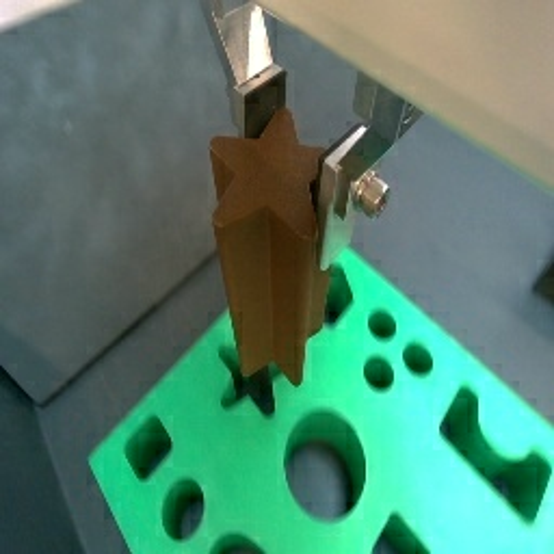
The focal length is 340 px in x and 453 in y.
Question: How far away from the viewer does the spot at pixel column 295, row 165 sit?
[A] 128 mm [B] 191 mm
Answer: [A]

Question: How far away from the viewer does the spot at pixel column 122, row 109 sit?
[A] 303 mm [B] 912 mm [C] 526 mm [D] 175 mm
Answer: [A]

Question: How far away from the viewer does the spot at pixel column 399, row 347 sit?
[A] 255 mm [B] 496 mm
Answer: [A]

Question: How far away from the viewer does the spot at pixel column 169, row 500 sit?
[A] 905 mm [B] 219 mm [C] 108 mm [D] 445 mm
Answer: [B]

